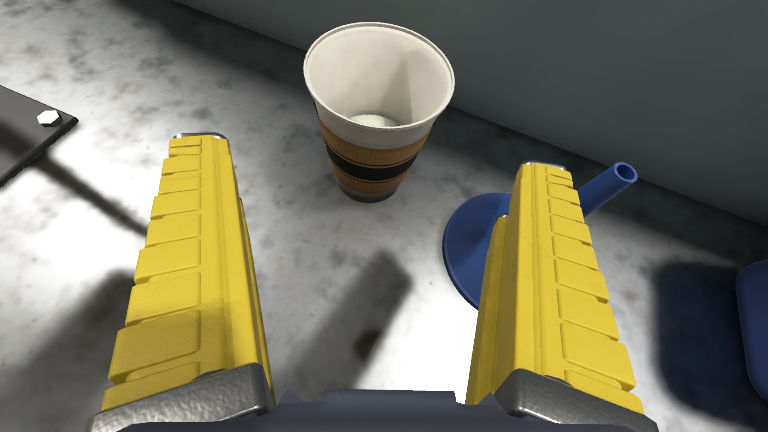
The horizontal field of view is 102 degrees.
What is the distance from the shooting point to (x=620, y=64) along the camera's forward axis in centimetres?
24.1

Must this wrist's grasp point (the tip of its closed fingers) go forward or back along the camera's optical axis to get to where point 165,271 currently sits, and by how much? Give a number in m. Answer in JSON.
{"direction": "back", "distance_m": 0.076}

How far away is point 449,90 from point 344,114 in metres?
0.096

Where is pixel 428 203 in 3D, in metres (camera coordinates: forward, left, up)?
(0.279, -0.040, 0.011)

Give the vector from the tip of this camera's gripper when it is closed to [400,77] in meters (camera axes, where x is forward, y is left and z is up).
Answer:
(0.084, -0.016, 0.089)

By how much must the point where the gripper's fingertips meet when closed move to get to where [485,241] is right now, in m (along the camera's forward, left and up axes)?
(0.082, -0.078, -0.032)

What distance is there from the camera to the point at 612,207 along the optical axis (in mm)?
300

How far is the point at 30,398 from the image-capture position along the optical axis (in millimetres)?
188

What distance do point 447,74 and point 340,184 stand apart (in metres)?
0.119

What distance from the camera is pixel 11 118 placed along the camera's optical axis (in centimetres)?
26.3

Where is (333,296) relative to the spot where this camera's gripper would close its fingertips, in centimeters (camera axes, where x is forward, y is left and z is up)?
(8.8, 3.4, -7.4)

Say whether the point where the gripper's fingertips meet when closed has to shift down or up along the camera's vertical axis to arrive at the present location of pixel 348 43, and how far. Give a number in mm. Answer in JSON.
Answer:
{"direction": "up", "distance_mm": 102}

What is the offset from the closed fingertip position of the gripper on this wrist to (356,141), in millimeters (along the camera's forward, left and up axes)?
(39, 13, 31)

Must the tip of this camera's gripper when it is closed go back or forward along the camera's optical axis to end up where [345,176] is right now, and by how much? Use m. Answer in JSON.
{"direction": "forward", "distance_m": 0.088}

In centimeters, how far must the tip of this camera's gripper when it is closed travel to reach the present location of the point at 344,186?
11.5

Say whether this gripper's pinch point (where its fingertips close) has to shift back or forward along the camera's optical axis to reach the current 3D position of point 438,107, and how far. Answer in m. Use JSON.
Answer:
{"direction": "forward", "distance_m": 0.052}

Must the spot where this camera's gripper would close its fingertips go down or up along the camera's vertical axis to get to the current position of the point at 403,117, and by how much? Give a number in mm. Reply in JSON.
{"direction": "up", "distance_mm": 67}

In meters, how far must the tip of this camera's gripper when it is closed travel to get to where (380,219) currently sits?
0.121

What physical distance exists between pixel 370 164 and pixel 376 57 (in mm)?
81

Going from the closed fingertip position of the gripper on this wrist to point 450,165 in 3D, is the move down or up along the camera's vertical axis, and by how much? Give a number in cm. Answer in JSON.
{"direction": "up", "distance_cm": 3.5}
